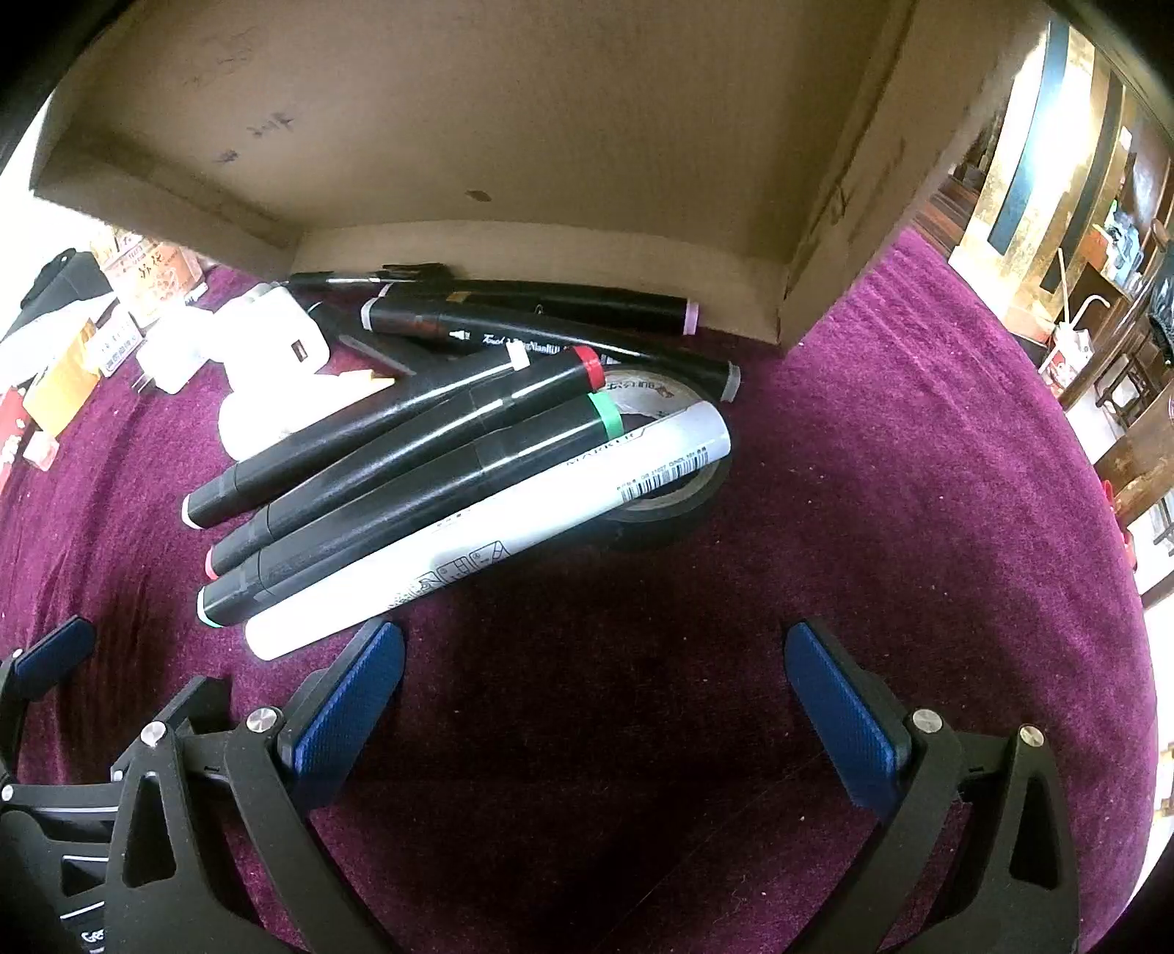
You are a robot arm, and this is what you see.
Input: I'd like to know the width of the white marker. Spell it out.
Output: Fourteen millimetres
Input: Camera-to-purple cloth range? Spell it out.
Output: Ninety-five millimetres
